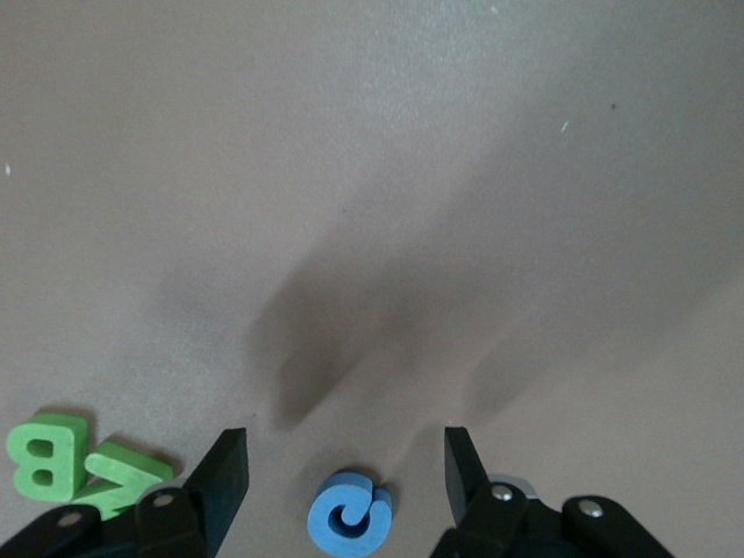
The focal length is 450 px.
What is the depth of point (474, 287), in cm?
16.5
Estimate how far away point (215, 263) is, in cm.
16.3
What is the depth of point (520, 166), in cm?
15.8
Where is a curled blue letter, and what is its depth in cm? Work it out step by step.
Position in the image: (350, 517)
Edges: (315, 499), (386, 534)
Size in the image = sqrt((386 - 315)**2 + (534 - 499)**2) = 79 px
Actual size ~ 3.1 cm
Distance = focal length * actual size / size in the image = 450 * 3.1 / 79 = 17.7 cm
